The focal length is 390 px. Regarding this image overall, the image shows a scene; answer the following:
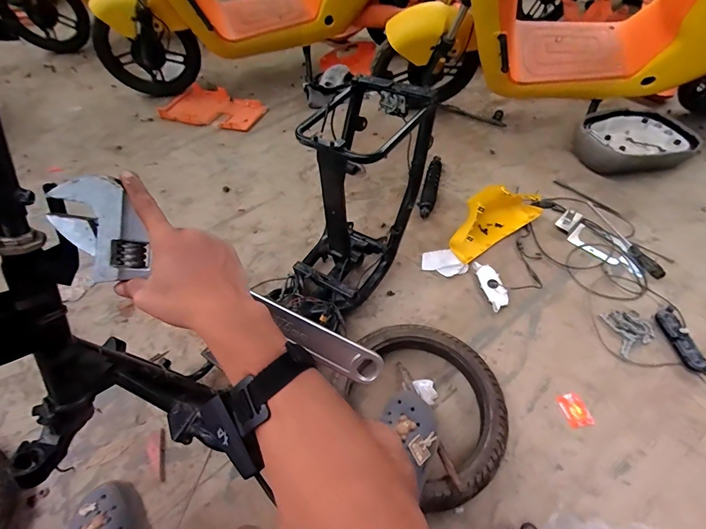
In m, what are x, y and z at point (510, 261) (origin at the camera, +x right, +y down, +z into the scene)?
(0.433, -0.008, 1.064)

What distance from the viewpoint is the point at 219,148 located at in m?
1.358

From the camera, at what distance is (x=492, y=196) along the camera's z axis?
3.606 ft

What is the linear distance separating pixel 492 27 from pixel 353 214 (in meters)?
0.646

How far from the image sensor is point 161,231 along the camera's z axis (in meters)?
0.347

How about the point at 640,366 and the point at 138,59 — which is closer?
the point at 640,366

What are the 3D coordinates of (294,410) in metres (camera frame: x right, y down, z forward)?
(-0.042, 0.105, 0.279)

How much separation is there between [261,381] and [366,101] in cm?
140.3

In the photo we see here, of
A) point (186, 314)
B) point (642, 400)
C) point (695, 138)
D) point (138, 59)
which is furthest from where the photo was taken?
point (138, 59)

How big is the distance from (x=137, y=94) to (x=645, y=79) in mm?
1745

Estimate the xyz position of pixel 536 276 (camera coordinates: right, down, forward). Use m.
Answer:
(0.490, 0.032, 1.035)

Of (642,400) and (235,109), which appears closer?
(642,400)

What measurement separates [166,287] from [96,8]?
131.7 cm

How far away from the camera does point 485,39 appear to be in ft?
3.668

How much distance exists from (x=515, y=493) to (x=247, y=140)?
1340 millimetres

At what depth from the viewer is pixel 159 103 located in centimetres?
145.6

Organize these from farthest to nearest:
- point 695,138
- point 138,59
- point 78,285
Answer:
point 138,59 > point 695,138 > point 78,285

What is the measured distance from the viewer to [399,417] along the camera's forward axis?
0.724 metres

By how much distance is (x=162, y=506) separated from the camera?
2.423 ft

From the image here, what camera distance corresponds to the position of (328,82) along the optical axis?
1.636 m

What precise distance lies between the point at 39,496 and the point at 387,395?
2.298ft

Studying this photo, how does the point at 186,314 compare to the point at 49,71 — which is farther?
the point at 49,71

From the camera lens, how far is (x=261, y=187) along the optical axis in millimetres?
1239
